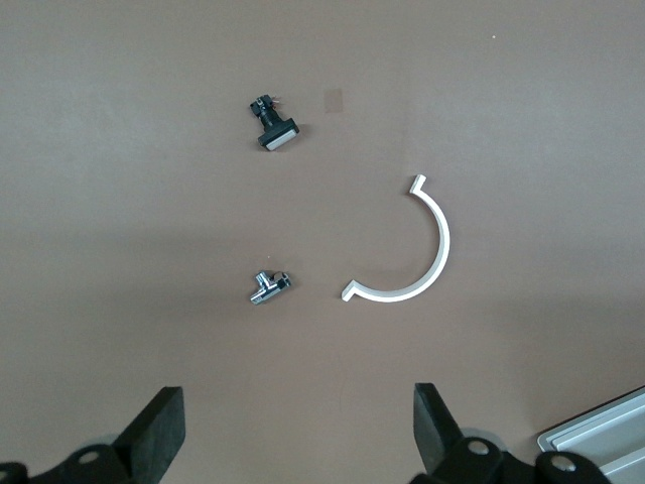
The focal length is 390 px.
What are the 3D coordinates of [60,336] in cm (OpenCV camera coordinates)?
(-38.4, 13.0, 56.1)

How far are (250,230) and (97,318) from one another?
0.259 metres

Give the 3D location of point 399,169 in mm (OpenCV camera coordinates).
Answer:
(97, -100, 513)

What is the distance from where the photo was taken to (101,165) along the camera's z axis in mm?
518

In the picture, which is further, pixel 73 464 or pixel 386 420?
pixel 386 420

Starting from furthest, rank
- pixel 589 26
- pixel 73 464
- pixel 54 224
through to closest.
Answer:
pixel 54 224
pixel 589 26
pixel 73 464

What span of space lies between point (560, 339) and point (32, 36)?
0.811 meters

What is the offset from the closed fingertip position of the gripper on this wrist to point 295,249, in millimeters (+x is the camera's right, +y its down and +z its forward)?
(-30, -58, 369)

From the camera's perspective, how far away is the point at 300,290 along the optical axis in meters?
0.544

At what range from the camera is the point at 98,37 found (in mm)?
490

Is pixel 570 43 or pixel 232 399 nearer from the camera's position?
pixel 570 43

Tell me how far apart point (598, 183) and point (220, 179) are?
501 millimetres

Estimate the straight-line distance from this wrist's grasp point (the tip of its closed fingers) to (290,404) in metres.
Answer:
0.447

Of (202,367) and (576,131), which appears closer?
(576,131)

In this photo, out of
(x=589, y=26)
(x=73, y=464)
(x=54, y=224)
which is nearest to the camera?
(x=73, y=464)

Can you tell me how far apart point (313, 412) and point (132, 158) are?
0.439m

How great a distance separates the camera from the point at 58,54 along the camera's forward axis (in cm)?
49.4

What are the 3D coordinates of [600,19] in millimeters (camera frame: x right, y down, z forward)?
(338, -279, 478)

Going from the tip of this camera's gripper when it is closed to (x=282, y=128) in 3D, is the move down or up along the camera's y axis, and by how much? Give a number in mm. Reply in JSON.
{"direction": "up", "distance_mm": 206}

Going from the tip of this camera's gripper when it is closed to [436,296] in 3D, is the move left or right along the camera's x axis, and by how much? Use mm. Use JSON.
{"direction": "right", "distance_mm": 165}

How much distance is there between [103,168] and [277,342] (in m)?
0.334

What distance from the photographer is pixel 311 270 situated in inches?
21.20

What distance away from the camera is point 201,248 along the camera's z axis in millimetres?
535

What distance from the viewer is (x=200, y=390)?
22.54 inches

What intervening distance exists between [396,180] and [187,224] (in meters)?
0.287

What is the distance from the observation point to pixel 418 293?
543mm

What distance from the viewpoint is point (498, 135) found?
50.4cm
